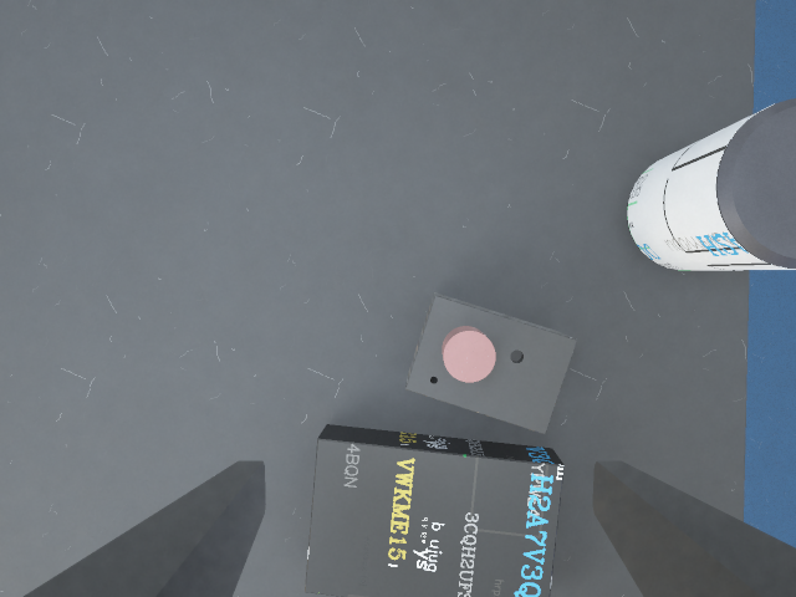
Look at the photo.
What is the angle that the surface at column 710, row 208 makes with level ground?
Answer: 90 deg.
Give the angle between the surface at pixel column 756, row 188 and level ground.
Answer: 0 deg.
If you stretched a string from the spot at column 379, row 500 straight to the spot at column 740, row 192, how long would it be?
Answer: 25.1 centimetres.
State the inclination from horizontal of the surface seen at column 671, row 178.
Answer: 90 deg.
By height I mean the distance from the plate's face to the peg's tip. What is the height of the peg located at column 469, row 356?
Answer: 2.5 centimetres.
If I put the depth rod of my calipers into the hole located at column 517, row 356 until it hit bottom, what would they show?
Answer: 0.7 centimetres.
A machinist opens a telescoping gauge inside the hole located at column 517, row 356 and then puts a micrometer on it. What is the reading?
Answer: 0.8 centimetres.
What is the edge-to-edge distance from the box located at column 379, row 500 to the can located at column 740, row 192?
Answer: 13.7 centimetres.
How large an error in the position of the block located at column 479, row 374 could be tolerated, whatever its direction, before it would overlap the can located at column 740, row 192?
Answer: 7.2 centimetres.
